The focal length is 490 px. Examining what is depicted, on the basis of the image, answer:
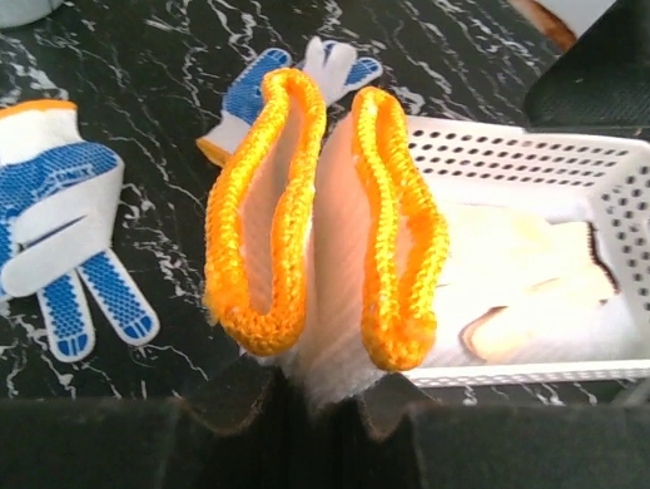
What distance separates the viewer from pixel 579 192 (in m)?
0.51

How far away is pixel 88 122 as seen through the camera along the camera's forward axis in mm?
427

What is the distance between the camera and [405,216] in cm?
8.6

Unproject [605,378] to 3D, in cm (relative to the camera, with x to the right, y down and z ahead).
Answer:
(24.3, 11.6, 42.2)

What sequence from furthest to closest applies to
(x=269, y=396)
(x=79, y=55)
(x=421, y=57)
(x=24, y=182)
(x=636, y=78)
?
(x=421, y=57) → (x=79, y=55) → (x=24, y=182) → (x=636, y=78) → (x=269, y=396)

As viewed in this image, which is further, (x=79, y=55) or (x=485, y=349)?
(x=79, y=55)

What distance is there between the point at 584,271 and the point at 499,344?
0.380ft

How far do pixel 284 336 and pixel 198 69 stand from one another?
463 millimetres

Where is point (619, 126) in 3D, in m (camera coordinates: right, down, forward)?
(0.090, -0.036, 0.151)

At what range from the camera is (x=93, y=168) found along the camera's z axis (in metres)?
0.40

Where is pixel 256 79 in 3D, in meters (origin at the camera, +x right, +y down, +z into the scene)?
(-0.068, -0.163, 0.489)

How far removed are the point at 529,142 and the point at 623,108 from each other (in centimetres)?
30.3

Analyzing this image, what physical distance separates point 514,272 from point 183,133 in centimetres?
32.0

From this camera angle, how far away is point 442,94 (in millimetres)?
550

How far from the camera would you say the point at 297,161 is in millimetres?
93

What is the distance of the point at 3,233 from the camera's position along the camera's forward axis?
0.36 metres

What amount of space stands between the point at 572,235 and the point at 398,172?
421 millimetres

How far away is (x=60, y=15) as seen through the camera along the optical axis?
1.566 feet

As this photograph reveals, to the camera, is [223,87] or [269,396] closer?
[269,396]

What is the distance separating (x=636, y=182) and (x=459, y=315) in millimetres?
227

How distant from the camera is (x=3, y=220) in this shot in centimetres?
36.2

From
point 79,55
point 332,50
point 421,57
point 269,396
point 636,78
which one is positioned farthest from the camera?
point 421,57

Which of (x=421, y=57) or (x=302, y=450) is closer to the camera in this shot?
(x=302, y=450)
